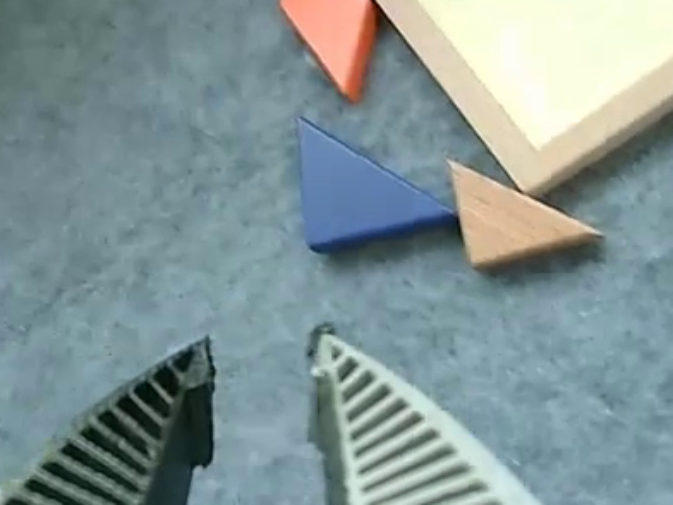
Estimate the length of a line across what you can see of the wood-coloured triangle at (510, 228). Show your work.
Actual span ≈ 2.1 cm
Edges: (493, 266), (526, 196)
Span in pixels = sqrt((526 - 493)^2 + (266 - 196)^2) = 77 px
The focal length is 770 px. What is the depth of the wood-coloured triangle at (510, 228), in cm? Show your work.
Distance = focal length * actual span / span in pixels = 770 * 2.1 / 77 = 21.0 cm
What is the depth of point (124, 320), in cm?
28.6
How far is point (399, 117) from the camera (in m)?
0.248
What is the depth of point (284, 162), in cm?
26.7
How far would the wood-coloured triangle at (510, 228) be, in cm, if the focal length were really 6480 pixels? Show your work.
Distance = focal length * actual span / span in pixels = 6480 * 2.1 / 77 = 176.7 cm
